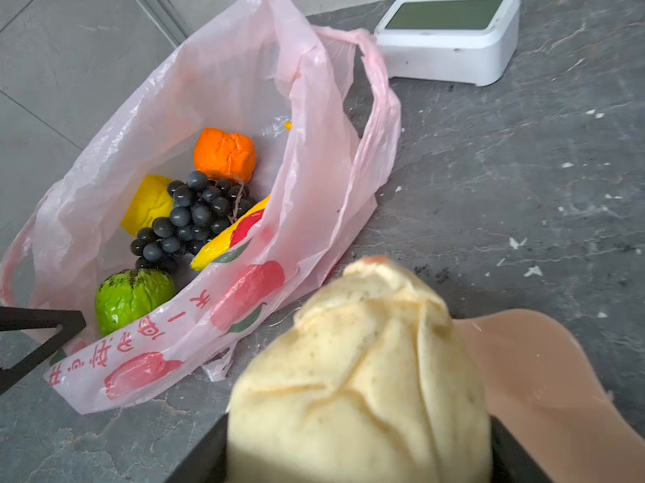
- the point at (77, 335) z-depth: 331 mm
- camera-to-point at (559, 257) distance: 226 mm
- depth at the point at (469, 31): 298 mm
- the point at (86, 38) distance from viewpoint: 610 mm
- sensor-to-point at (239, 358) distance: 314 mm
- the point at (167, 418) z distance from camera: 322 mm
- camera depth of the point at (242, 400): 82 mm
